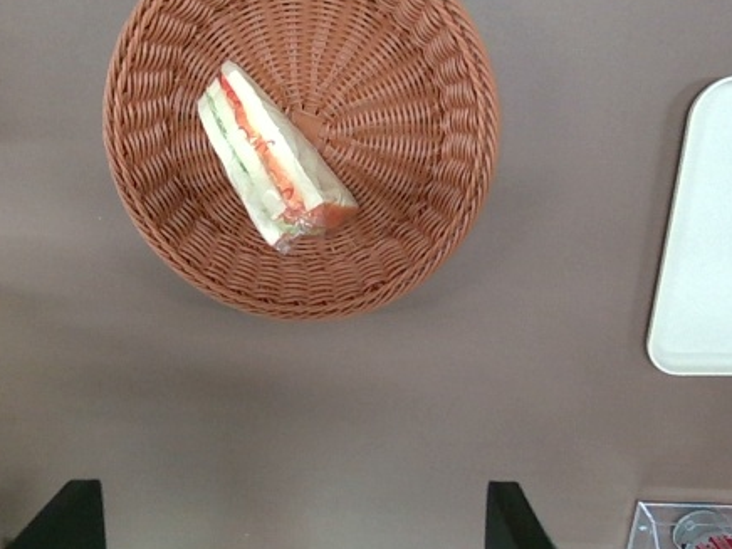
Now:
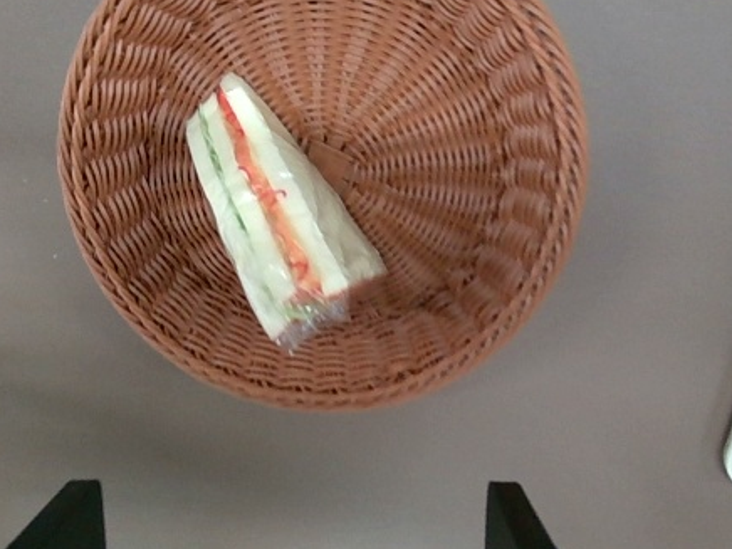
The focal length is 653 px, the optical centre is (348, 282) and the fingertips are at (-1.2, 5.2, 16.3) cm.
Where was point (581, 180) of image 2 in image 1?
[495, 120]
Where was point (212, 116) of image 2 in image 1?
[216, 94]
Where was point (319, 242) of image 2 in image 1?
[300, 173]
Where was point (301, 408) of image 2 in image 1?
[299, 319]
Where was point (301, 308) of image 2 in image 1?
[291, 220]
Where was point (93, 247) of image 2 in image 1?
[132, 200]
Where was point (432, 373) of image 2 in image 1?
[398, 282]
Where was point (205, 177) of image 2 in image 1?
[214, 138]
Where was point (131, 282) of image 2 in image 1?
[163, 227]
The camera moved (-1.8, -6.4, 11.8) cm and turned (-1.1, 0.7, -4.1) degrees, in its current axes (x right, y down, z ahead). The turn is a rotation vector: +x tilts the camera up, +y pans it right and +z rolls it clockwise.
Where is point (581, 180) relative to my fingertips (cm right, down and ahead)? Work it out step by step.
In image 1: (495, 120)
Lens distortion: small
Corrected for the turn = (495, 120) rotated by (1.1, -0.7, 4.1) degrees = (499, 118)
Disparity in x = 499 − 581 = -82 px
Pixels from centre = 499 − 348 = 151 px
Depth = (focal length × move right − pixels from centre × move ahead) / disparity = (653 × (-1.8) − 151 × 11.8) / (-82) = (-1175.4 − 1781.8) / (-82) = -2957.2 / (-82) = 36.1 cm
Right of the camera = (x − centre x) × depth / focal length = (581 − 348) × 36.1 / 653 = 12.9 cm
Down from the camera = (y − centre y) × depth / focal length = (180 − 282) × 36.1 / 653 = -5.6 cm
From the fingertips = (right, down, depth) − fingertips = (12.9, -5.6, 36.1) − (-1.2, 5.2, 16.3) = (14.1, -10.8, 19.8) cm
Would the fingertips close on that exact spot? no
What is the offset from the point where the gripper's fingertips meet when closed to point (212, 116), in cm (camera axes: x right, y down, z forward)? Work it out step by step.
In image 1: (216, 94)
Lens distortion: small
Corrected for the turn = (216, 94) rotated by (1.1, -0.7, 4.1) degrees = (221, 71)
Disparity in y = 71 − 116 = -45 px
Pixels from centre = 71 − 282 = -211 px
Depth = (focal length × move down − pixels from centre × move ahead) / disparity = (653 × (-6.4) − (-211) × 11.8) / (-45) = (-4179.2 − (-2489.8)) / (-45) = -1689.4 / (-45) = 37.5 cm
Right of the camera = (x − centre x) × depth / focal length = (212 − 348) × 37.5 / 653 = -7.8 cm
Down from the camera = (y − centre y) × depth / focal length = (116 − 282) × 37.5 / 653 = -9.5 cm
From the fingertips = (right, down, depth) − fingertips = (-7.8, -9.5, 37.5) − (-1.2, 5.2, 16.3) = (-6.6, -14.7, 21.2) cm
Would the fingertips close on that exact spot? no
